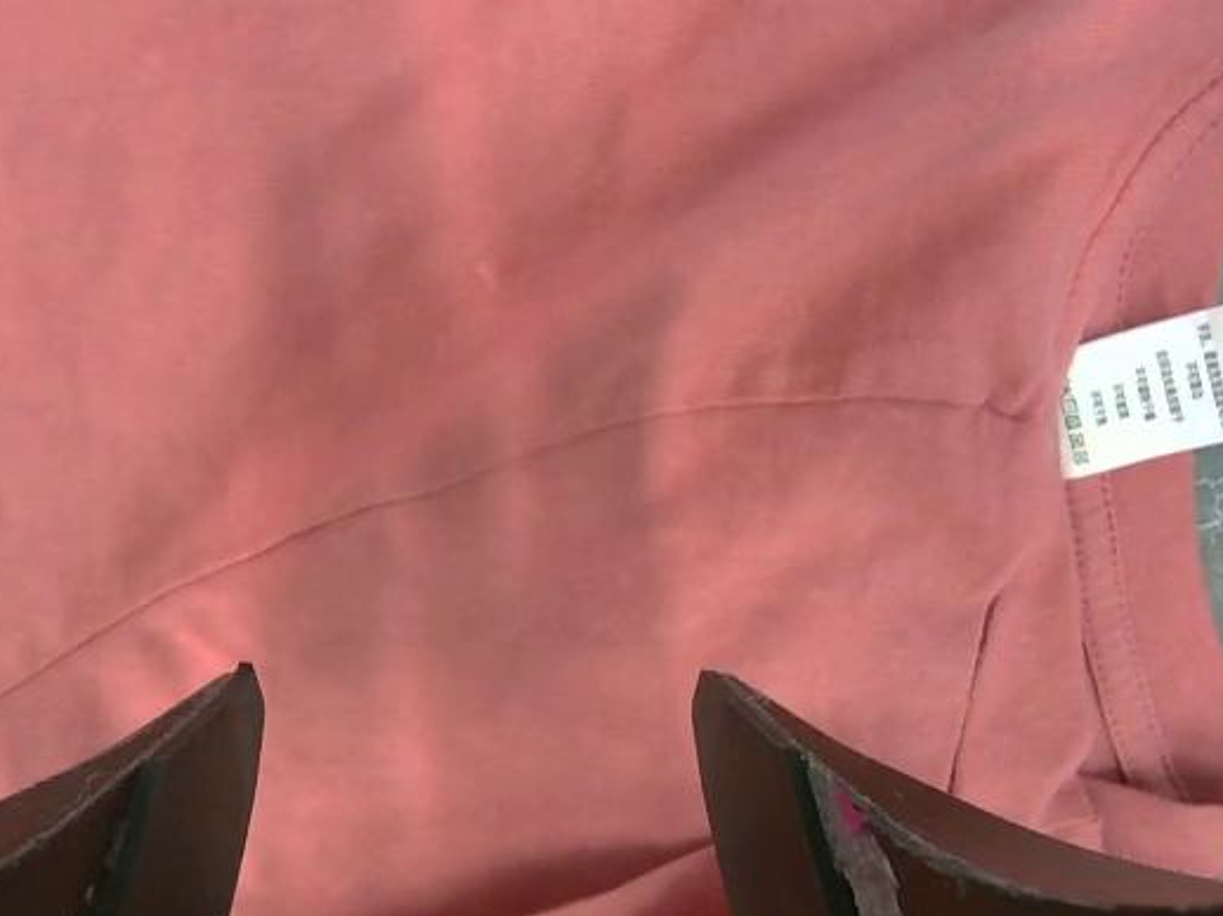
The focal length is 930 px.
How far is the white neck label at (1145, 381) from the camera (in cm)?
18.9
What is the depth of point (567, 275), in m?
0.172
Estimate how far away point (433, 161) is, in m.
0.165
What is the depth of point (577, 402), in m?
0.178
